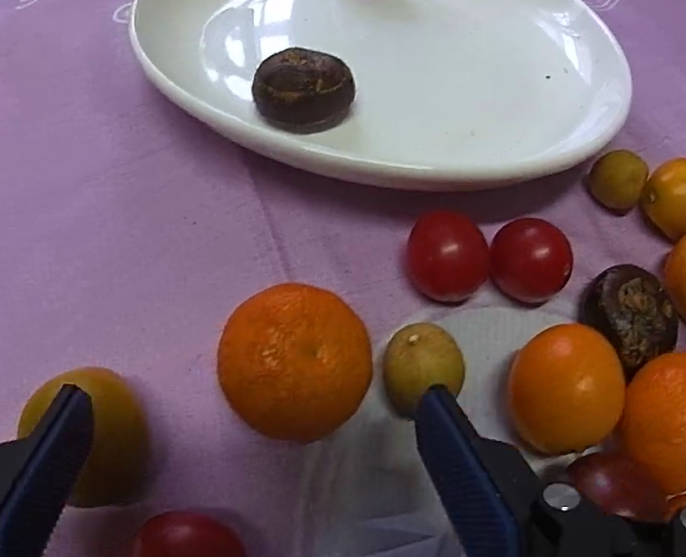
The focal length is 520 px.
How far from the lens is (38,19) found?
0.831 ft

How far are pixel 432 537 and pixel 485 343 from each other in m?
0.067

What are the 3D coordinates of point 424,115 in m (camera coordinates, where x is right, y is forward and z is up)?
(0.038, 0.220, 0.072)

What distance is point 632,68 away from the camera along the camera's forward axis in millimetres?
272

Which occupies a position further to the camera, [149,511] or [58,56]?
[58,56]

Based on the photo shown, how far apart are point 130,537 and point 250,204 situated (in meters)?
0.125

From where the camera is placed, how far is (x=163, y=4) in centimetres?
22.6

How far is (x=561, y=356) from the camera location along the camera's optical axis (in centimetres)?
13.7

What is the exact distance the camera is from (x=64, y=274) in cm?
16.8

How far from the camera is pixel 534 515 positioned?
77mm

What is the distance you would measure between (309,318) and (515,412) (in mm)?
68

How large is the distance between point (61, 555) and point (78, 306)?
87 mm

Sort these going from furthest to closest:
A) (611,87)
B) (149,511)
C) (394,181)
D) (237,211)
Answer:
(611,87) > (237,211) > (394,181) > (149,511)

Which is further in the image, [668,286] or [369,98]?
[369,98]

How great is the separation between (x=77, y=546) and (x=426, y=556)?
0.102 meters

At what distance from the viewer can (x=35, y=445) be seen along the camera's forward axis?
0.080 meters

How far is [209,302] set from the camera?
0.554ft

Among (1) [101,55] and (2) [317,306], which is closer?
(2) [317,306]

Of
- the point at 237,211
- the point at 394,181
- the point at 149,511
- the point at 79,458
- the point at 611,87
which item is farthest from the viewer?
the point at 611,87

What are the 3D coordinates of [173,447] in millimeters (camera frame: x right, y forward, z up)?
(-50, 143, -52)

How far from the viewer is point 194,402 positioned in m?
0.151

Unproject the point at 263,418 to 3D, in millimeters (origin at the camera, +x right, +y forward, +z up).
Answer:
(-20, 130, -37)

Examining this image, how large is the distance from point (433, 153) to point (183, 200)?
4.04 inches
